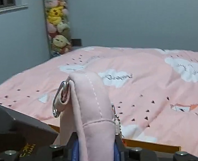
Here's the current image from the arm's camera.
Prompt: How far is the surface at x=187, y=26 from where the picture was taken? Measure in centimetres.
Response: approx. 189.6cm

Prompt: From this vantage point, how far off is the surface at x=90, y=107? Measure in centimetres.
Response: approx. 13.3cm

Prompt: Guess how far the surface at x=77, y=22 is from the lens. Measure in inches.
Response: approx. 93.0in

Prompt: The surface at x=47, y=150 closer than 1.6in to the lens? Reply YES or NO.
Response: NO

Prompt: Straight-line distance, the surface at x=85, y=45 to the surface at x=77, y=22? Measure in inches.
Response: approx. 11.5in

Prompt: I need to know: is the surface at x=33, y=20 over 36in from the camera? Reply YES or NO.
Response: YES

